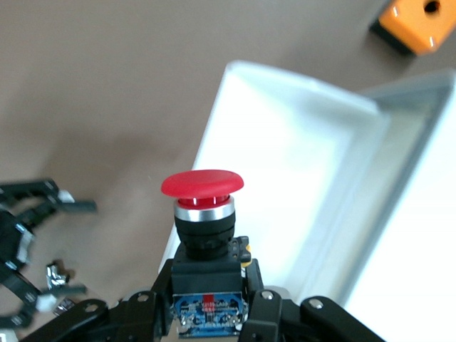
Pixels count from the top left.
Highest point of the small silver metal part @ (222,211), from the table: 34 cm
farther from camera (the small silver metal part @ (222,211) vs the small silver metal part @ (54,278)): the small silver metal part @ (54,278)
